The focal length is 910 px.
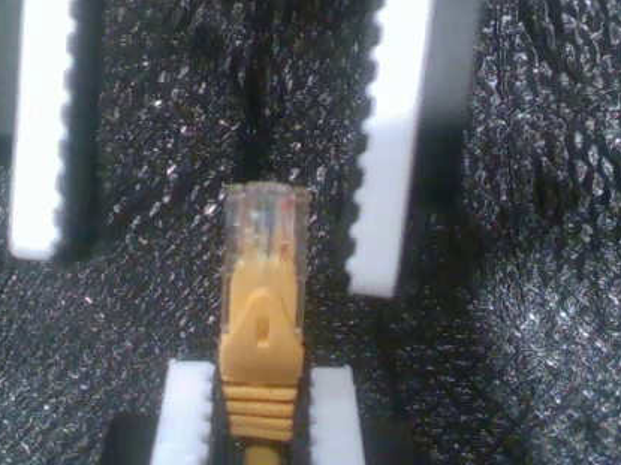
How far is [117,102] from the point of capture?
0.422m

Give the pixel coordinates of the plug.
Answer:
[264,263]

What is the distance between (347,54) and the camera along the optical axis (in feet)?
1.346

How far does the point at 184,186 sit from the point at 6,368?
0.375 feet

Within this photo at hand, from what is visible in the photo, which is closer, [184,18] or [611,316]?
[611,316]

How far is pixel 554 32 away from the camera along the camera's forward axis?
1.301 feet

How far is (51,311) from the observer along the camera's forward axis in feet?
1.348

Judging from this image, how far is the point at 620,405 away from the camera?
37.3cm

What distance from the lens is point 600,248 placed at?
0.383 m

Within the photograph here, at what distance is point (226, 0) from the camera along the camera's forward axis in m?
0.421

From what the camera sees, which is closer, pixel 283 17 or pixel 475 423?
pixel 475 423

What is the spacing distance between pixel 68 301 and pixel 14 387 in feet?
0.146

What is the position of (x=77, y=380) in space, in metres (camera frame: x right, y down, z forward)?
(-0.103, 0.065, 0.404)

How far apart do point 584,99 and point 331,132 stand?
0.108m

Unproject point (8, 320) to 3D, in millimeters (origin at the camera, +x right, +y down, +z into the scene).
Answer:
(-137, 40, 413)

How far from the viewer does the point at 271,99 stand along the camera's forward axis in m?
0.413

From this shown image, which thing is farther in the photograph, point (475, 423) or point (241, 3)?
point (241, 3)

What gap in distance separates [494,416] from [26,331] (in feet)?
0.680
